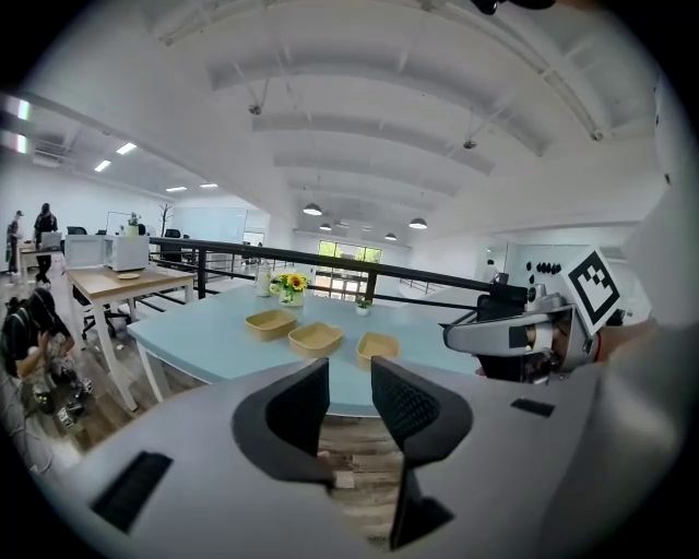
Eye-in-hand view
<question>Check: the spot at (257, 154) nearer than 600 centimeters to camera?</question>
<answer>yes</answer>
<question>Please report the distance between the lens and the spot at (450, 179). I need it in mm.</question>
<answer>3619</answer>
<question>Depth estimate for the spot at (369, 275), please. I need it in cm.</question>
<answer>118.4</answer>
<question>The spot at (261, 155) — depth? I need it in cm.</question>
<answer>314.0</answer>
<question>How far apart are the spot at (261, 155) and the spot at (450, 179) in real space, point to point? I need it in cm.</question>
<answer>482.0</answer>
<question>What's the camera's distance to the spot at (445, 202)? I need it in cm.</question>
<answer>466.0</answer>
